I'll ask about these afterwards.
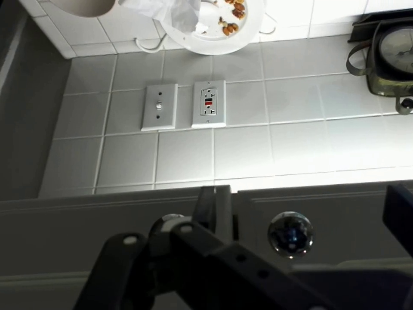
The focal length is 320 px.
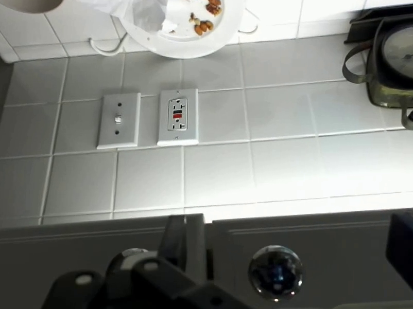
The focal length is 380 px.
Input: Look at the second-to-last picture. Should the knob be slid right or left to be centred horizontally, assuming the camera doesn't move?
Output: left
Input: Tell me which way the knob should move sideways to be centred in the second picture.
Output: left
